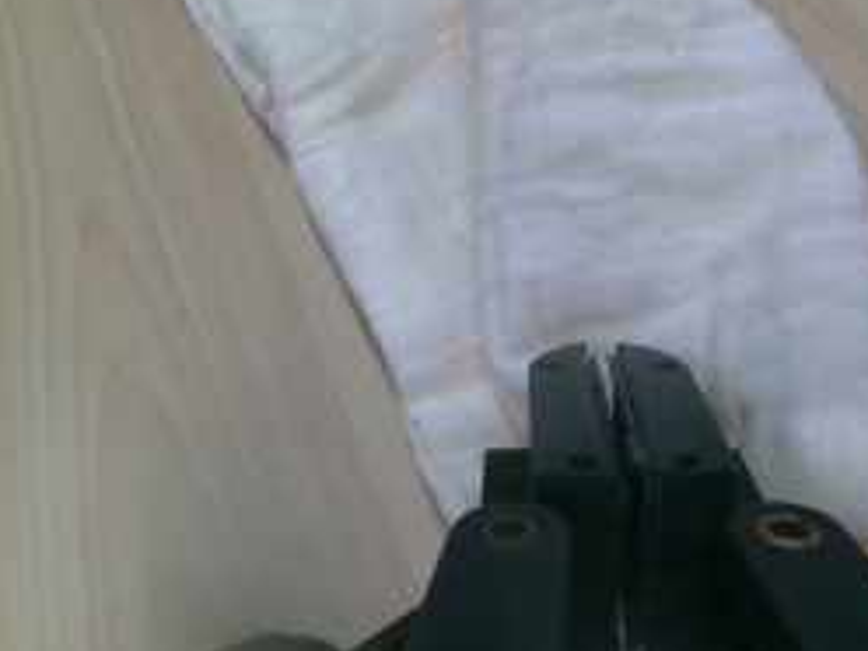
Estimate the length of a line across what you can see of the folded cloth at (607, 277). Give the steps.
True size ~ 7.8 cm
Endpoints: (396, 392), (854, 144)
Size in pixels = sqrt((854 - 396)**2 + (392 - 144)**2) = 521 px
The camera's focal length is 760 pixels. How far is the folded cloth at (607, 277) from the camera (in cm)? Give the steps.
Depth = focal length * true size / size in pixels = 760 * 7.8 / 521 = 11.4 cm
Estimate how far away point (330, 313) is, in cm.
13.7
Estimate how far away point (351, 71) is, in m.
0.163
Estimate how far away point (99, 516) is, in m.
0.130
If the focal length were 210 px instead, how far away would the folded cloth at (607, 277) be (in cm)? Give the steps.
Depth = focal length * true size / size in pixels = 210 * 7.8 / 521 = 3.1 cm
